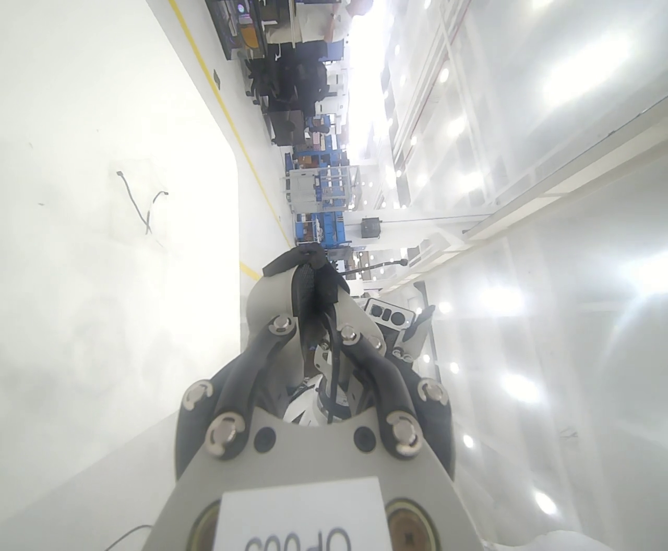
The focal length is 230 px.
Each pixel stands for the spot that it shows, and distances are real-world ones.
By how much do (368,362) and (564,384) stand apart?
18.518 feet

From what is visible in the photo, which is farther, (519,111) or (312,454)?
(519,111)

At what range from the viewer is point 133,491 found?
269 millimetres

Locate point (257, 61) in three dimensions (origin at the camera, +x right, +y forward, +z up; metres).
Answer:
(-0.816, 2.964, 2.696)

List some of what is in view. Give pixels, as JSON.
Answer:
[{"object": "zip tie", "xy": [376, 266]}]

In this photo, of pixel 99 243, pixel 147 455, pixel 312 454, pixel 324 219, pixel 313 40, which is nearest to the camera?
pixel 312 454

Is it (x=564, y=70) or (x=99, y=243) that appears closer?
(x=99, y=243)

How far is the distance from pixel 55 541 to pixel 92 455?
0.057 m

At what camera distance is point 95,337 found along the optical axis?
0.779ft

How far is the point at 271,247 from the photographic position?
12.405 ft

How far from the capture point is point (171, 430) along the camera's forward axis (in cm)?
33.4

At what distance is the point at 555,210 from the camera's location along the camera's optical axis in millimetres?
4199

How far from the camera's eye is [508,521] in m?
4.292

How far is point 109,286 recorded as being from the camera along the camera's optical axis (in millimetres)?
256

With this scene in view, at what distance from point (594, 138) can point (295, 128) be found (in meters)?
4.596

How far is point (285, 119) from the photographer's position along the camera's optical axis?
12.961ft

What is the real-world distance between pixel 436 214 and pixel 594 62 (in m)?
3.203

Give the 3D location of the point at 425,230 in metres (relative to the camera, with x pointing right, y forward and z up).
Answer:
(2.806, 6.284, 1.174)
